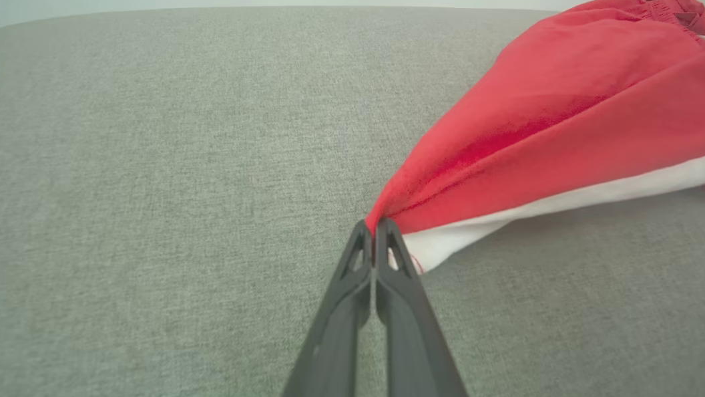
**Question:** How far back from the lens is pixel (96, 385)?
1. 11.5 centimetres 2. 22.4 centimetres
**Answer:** 1

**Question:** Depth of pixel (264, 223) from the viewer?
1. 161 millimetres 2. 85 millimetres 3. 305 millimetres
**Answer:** 1

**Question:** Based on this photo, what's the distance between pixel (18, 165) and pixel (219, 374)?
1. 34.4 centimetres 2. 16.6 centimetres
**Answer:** 2

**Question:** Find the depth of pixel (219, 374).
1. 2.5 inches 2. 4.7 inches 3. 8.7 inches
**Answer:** 2

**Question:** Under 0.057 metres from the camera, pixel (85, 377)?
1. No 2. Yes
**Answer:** 1

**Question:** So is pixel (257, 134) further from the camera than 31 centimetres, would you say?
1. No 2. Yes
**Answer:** 1

